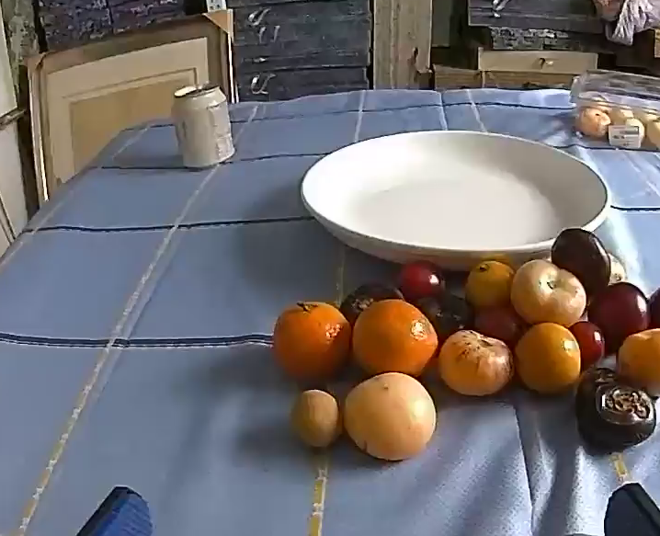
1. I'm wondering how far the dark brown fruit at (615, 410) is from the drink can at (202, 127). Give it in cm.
51.7 cm
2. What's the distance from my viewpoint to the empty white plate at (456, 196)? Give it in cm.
50.2 cm
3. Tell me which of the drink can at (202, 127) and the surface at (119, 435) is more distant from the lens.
The drink can at (202, 127)
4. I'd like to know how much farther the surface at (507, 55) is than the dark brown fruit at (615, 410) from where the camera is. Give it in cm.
119.4 cm
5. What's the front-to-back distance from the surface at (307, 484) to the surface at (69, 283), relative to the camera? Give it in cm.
18.2 cm
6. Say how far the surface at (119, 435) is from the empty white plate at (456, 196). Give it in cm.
34.9 cm
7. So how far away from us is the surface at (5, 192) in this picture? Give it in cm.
151.9 cm
